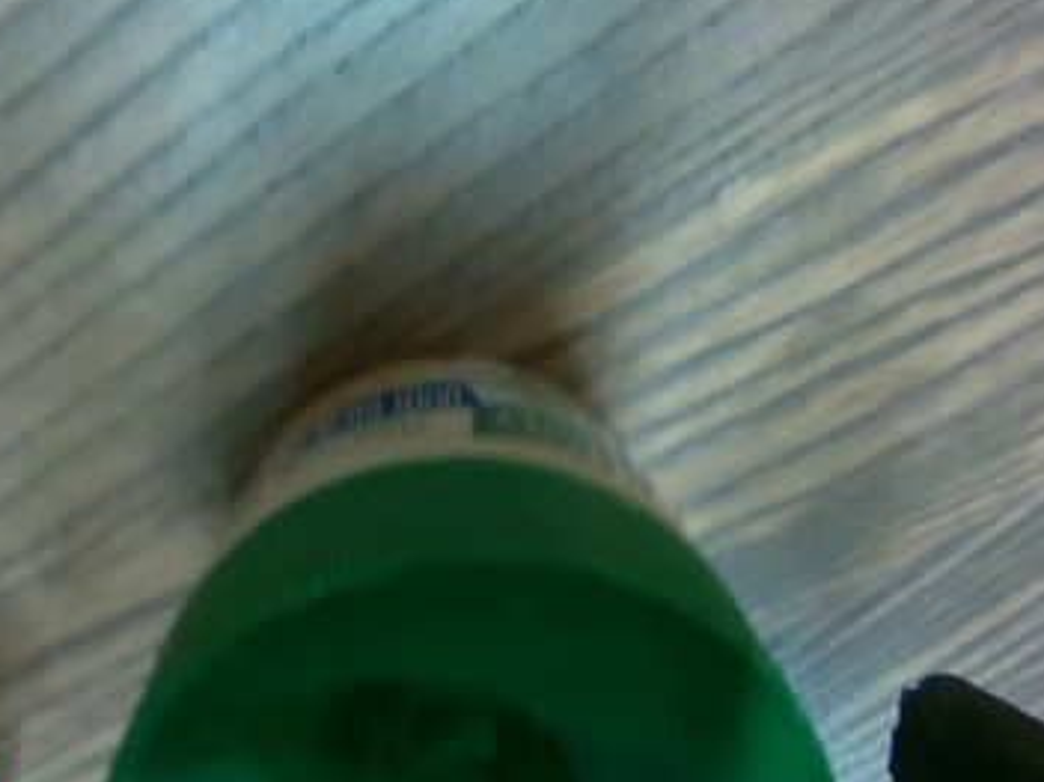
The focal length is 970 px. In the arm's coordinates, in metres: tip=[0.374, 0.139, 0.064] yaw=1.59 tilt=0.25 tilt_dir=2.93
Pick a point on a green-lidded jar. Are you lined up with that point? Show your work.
Green-lidded jar: at (471, 715)
Where the gripper would land: (438, 721)
Error right in the image ≈ 0.001 m
Error up in the image ≈ 0.011 m
Image right, in the arm's axes = (cos(yaw), sin(yaw)) = (cos(1.59), sin(1.59)) = (-0.019, 1.000)
Image up, in the arm's axes = (-sin(yaw), cos(yaw)) = (-1.000, -0.019)
Move = error right × image right + error up × image up = 0.001 × (-0.019, 1.000) + 0.011 × (-1.000, -0.019) = (-0.011, 0.001) m
New position = tip + move = (0.374, 0.139) + (-0.011, 0.001) = (0.363, 0.140) m
Distance to move = √((-0.011)² + 0.001²) = 0.011 m
Lined up (within 0.02 m)? 0.011 < 0.02, so yes
